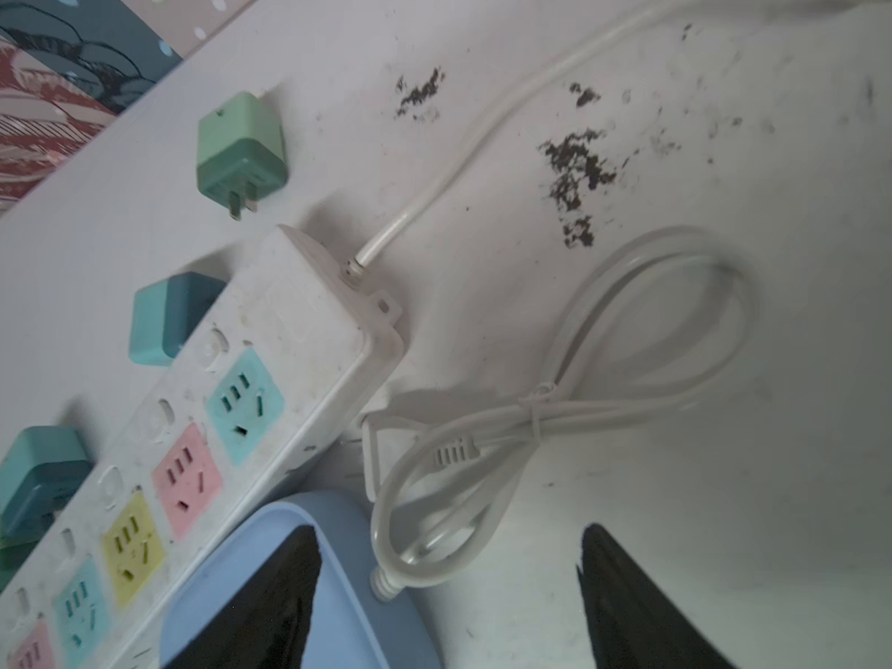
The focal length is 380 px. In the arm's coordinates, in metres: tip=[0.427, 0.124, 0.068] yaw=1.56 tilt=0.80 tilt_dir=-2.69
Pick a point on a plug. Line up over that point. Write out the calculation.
Plug: at (451, 455)
Going straight down, the gripper lands at: (500, 505)
Error right in the image ≈ -0.015 m
Error up in the image ≈ 0.017 m
Image right, in the arm's axes = (cos(yaw), sin(yaw)) = (cos(1.56), sin(1.56)) = (0.011, 1.000)
Image up, in the arm's axes = (-sin(yaw), cos(yaw)) = (-1.000, 0.011)
Move = error right × image right + error up × image up = -0.015 × (0.011, 1.000) + 0.017 × (-1.000, 0.011) = (-0.017, -0.015) m
New position = tip + move = (0.427, 0.124) + (-0.017, -0.015) = (0.410, 0.109) m
Distance to move = √((-0.017)² + (-0.015)²) = 0.023 m
Lined up already (within 0.02 m)? 0.023 ≥ 0.02, so no
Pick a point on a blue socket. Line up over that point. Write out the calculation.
Blue socket: at (246, 404)
Going straight down, the gripper lands at: (500, 505)
Error right in the image ≈ -0.097 m
Error up in the image ≈ 0.034 m
Image right, in the arm's axes = (cos(yaw), sin(yaw)) = (cos(1.56), sin(1.56)) = (0.011, 1.000)
Image up, in the arm's axes = (-sin(yaw), cos(yaw)) = (-1.000, 0.011)
Move = error right × image right + error up × image up = -0.097 × (0.011, 1.000) + 0.034 × (-1.000, 0.011) = (-0.035, -0.097) m
New position = tip + move = (0.427, 0.124) + (-0.035, -0.097) = (0.392, 0.027) m
Distance to move = √((-0.035)² + (-0.097)²) = 0.103 m
Lined up already (within 0.02 m)? 0.103 ≥ 0.02, so no
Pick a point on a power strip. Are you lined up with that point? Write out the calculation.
Power strip: at (298, 301)
Going straight down, the gripper lands at: (500, 505)
Error right in the image ≈ -0.073 m
Error up in the image ≈ 0.072 m
Image right, in the arm's axes = (cos(yaw), sin(yaw)) = (cos(1.56), sin(1.56)) = (0.011, 1.000)
Image up, in the arm's axes = (-sin(yaw), cos(yaw)) = (-1.000, 0.011)
Move = error right × image right + error up × image up = -0.073 × (0.011, 1.000) + 0.072 × (-1.000, 0.011) = (-0.073, -0.072) m
New position = tip + move = (0.427, 0.124) + (-0.073, -0.072) = (0.354, 0.052) m
Distance to move = √((-0.073)² + (-0.072)²) = 0.103 m
Lined up (within 0.02 m)? 0.103 ≥ 0.02, so no
